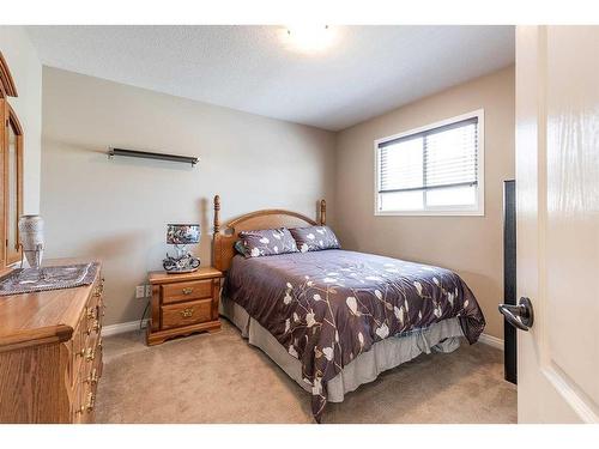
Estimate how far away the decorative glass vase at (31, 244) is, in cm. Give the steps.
Endpoints: (30, 214), (32, 268)
Physical span ≈ 27.0 cm
Span in pixels = sqrt((32 - 30)^2 + (268 - 214)^2) = 54 px
Focal length ≈ 260 px
Depth = focal length * physical span / span in pixels = 260 * 27.0 / 54 = 130.0 cm
